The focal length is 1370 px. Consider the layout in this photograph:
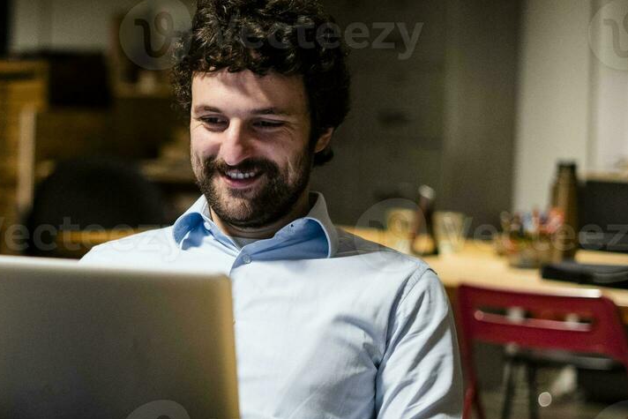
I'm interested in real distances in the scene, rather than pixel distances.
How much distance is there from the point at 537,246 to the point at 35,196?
1.99 metres

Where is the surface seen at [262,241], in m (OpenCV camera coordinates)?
(-0.07, 0.05, 1.98)

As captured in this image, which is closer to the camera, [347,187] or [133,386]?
[133,386]

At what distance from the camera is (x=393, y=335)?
6.16 feet

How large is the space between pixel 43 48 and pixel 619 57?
408cm

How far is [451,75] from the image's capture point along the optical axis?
680cm

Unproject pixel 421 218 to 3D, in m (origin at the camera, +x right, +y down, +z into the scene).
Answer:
(0.33, 0.03, 4.27)

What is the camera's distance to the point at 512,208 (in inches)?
284

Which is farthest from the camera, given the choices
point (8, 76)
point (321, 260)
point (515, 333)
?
point (8, 76)

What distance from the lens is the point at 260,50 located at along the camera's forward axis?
1954 millimetres

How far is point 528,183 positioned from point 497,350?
1138 millimetres

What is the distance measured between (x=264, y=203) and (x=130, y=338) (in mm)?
661

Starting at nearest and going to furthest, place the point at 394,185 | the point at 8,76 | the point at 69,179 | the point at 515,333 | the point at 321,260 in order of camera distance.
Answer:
1. the point at 321,260
2. the point at 515,333
3. the point at 69,179
4. the point at 394,185
5. the point at 8,76

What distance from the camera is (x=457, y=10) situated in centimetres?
679

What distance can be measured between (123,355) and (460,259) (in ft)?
9.83

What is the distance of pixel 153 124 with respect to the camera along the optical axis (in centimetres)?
842

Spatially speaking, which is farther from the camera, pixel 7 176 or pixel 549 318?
pixel 7 176

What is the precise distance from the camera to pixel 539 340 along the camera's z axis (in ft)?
11.2

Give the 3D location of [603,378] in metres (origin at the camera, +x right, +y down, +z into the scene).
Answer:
(1.29, 0.76, 6.18)

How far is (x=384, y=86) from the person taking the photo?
7041 millimetres

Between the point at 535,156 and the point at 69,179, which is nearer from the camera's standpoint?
the point at 69,179

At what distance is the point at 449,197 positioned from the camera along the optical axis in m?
6.87

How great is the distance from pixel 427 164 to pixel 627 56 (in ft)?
3.62
